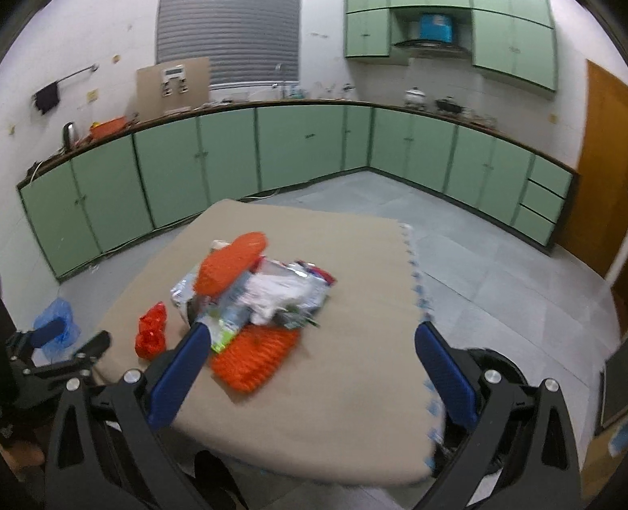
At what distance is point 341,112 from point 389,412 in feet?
7.715

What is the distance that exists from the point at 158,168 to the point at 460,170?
2.385 meters

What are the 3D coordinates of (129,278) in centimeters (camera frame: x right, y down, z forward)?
(-109.3, 13.6, 115.7)

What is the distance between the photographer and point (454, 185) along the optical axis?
6.411ft

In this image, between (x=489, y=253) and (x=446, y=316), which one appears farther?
(x=489, y=253)

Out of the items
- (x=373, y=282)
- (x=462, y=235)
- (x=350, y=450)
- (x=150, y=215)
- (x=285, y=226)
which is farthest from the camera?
(x=462, y=235)

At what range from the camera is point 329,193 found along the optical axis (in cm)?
208.1

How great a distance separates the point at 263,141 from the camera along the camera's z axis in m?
1.713

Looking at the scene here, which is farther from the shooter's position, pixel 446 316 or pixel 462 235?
pixel 462 235

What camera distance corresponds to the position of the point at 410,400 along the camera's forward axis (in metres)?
0.261

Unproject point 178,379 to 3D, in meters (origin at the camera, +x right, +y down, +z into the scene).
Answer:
(-0.056, 0.051, 0.081)

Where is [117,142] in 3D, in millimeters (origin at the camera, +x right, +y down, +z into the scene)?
(-1175, -674, 1008)

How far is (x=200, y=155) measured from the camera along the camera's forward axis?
1456mm

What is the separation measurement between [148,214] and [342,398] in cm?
167.3

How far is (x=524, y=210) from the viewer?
1.480 m

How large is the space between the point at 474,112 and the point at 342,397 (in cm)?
241.6

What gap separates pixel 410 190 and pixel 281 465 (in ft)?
7.928

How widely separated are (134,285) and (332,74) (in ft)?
9.577

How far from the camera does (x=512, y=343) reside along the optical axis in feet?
2.733

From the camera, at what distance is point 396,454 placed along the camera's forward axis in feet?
0.673

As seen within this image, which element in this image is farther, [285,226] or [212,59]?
[212,59]

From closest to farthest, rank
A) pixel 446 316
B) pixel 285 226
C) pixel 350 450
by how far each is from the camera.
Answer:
pixel 350 450, pixel 285 226, pixel 446 316

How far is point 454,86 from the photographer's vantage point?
1.851 metres
